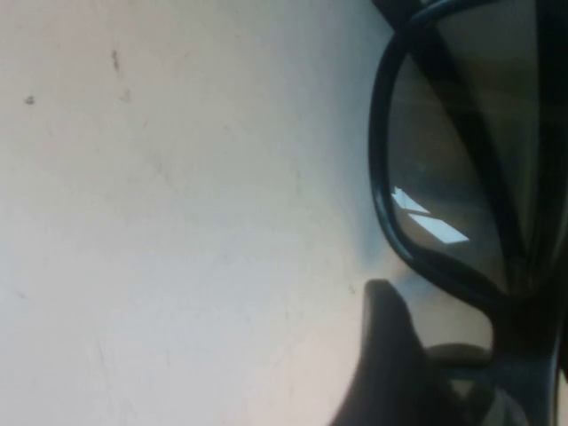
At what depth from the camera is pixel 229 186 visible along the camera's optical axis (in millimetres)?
135

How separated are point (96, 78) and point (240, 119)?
0.036 m

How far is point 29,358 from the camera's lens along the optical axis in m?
0.156

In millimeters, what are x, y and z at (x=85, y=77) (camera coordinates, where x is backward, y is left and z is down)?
(-130, 47, -35)

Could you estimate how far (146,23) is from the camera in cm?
12.4

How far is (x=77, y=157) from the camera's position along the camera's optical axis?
135 mm

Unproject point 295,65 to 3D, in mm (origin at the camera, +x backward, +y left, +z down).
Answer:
(-125, -3, -37)

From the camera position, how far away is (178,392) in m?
0.156

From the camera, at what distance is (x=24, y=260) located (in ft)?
0.480

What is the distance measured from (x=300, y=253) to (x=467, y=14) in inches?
2.70

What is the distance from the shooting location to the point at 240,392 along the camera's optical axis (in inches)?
6.07

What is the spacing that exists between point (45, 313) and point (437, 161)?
11.3cm

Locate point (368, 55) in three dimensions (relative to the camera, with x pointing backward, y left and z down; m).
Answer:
(-0.125, -0.020, -0.039)

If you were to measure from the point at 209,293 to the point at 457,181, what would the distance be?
70mm

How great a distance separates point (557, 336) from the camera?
0.118m

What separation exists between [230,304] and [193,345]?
0.016 meters

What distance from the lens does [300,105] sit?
12.8 cm

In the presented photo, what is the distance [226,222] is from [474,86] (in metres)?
0.068
